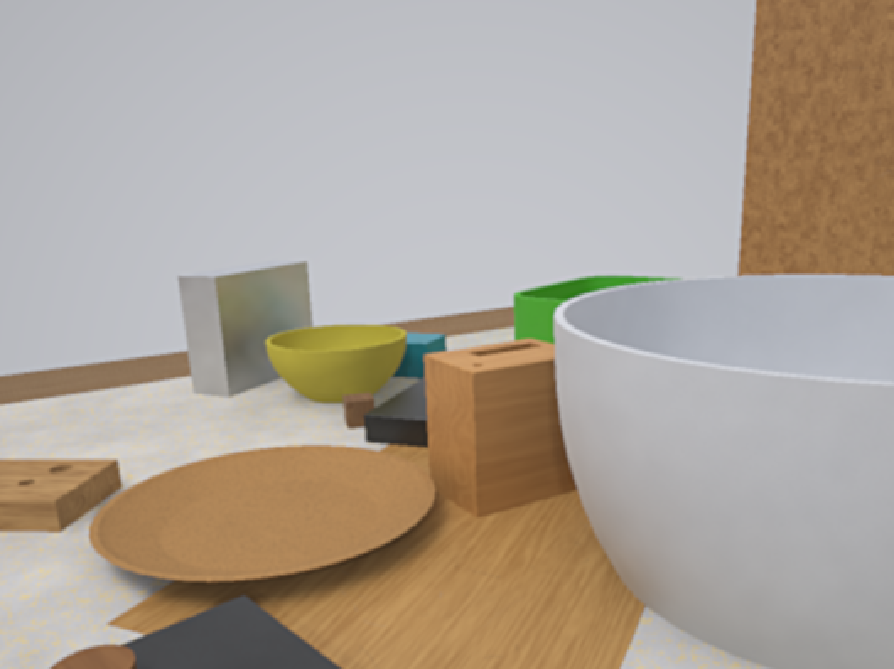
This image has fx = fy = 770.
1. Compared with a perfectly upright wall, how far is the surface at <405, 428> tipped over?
0 degrees
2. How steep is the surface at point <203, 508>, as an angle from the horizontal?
1 degree
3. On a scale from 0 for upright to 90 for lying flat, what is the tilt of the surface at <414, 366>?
0 degrees
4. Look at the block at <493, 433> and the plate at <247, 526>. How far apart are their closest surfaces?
7 millimeters
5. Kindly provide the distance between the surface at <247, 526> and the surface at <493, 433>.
134 millimeters
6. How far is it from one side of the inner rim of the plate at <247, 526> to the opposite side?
163 millimeters
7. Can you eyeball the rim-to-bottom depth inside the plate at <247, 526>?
12 millimeters
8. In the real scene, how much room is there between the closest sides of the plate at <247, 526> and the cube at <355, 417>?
76 millimeters
